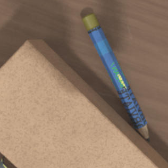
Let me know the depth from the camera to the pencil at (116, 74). 8.7 inches.
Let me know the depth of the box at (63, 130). 7.8 inches.
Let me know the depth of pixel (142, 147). 8.2 inches.
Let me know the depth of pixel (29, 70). 7.6 inches.
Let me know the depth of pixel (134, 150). 7.7 inches.
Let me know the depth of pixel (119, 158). 7.7 inches.
